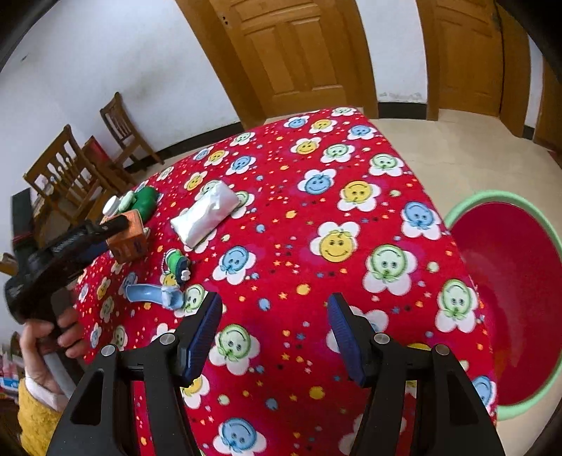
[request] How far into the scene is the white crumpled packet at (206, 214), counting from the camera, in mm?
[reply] 200 mm
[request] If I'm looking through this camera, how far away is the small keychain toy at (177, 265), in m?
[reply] 0.184 m
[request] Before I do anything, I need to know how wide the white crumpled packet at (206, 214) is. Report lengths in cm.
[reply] 3.3 cm
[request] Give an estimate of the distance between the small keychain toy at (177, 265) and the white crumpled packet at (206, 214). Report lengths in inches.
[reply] 2.2 in
